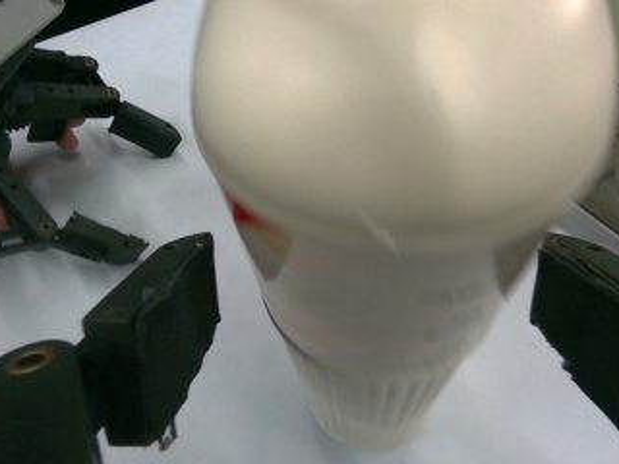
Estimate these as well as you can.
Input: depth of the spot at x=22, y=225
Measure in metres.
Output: It's roughly 0.205 metres from the lens.
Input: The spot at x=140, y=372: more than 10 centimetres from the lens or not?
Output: No.
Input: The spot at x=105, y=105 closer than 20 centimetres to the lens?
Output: No.
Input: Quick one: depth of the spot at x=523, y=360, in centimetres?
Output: Around 19.1 centimetres.
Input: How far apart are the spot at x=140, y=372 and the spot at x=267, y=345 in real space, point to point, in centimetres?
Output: About 14.7 centimetres, straight-line.
